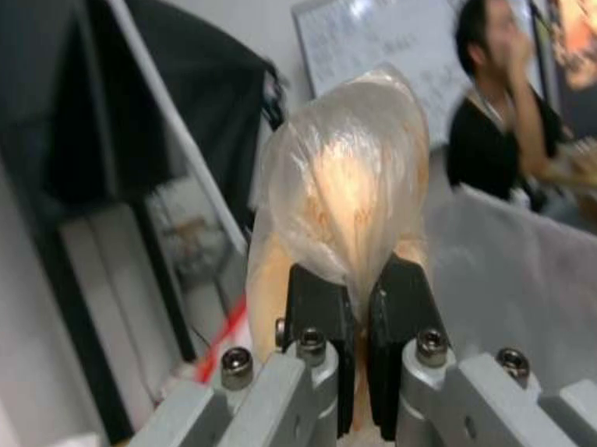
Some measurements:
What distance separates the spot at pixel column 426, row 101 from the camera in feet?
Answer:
Looking through the camera, the spot at pixel column 426, row 101 is about 8.0 ft away.
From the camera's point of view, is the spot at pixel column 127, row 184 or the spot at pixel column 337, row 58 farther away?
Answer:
In this photo, of the spot at pixel column 337, row 58 and the spot at pixel column 127, row 184, the more distant one is the spot at pixel column 337, row 58.
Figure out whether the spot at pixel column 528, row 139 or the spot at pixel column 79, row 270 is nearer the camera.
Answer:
Of the spot at pixel column 79, row 270 and the spot at pixel column 528, row 139, nearest the camera position is the spot at pixel column 79, row 270.
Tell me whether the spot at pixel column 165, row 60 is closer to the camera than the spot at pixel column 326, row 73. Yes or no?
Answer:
Yes.
